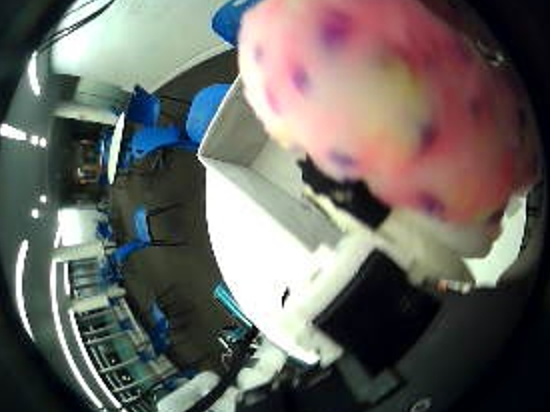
Work out how far pixel (149, 223) is from the camera's viewpoint. Give it in centimeters.

Close to 136.8 centimeters.

Can you tell how far pixel (237, 249) is from the camera in centimeters?

Estimated at 39.8 centimeters.

How far does pixel (281, 193) lie from the point of view of this shot in centimeters?

About 28.0 centimeters.

what depth is pixel (255, 235) at
Give it in centimeters.

Close to 37.3 centimeters.

Compared with pixel (207, 231), is pixel (247, 215) farther from the camera? Yes or no?

No

Check: pixel (215, 315) nearer than 80 centimeters to camera? Yes or no?

No

